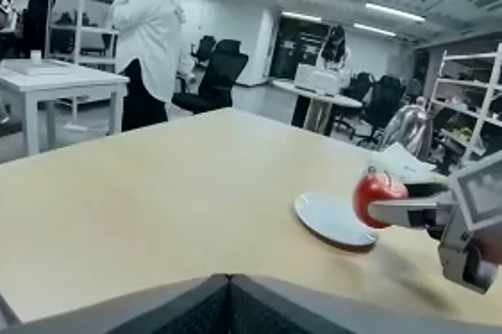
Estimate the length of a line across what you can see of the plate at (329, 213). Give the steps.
Physical span ~ 14.6 cm
Edges: (297, 200), (376, 239)
Span in the image = sqrt((376 - 297)**2 + (239 - 200)**2) = 88 px
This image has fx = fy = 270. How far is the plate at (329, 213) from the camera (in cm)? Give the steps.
Distance = focal length * physical span / span in the image = 270 * 14.6 / 88 = 44.8 cm
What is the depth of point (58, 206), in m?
0.339
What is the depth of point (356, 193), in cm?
35.7
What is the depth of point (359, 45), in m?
5.009
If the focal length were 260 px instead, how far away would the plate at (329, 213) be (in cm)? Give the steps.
Distance = focal length * physical span / span in the image = 260 * 14.6 / 88 = 43.1 cm
